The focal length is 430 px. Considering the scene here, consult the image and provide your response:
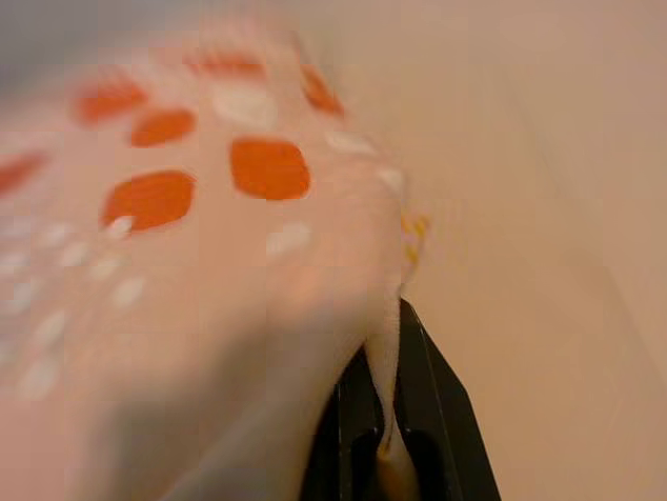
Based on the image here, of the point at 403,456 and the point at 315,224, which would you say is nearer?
the point at 403,456

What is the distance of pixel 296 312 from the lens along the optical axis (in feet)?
0.255

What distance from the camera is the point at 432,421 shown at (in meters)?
0.067

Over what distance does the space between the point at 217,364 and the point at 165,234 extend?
39 mm

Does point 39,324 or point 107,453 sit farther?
point 39,324

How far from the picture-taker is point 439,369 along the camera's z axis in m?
0.073

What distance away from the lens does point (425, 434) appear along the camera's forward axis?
6.6 cm

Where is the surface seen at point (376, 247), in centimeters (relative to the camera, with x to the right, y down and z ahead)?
(0.9, -0.1, 8.6)

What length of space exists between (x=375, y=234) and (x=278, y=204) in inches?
1.04

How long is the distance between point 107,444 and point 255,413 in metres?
0.031

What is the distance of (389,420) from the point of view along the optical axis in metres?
0.068

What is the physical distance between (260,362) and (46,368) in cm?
5.7

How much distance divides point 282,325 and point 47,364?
61mm

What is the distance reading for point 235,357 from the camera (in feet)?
0.254

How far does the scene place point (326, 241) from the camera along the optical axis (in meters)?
0.088

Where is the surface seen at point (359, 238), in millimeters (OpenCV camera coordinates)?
(5, -3, 87)

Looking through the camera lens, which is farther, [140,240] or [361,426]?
[140,240]

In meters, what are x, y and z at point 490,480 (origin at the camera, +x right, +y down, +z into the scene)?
(0.025, 0.037, 0.068)

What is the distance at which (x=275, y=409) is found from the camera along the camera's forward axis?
0.070m

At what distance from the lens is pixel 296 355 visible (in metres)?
0.073

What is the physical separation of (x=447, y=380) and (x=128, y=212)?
0.290 feet
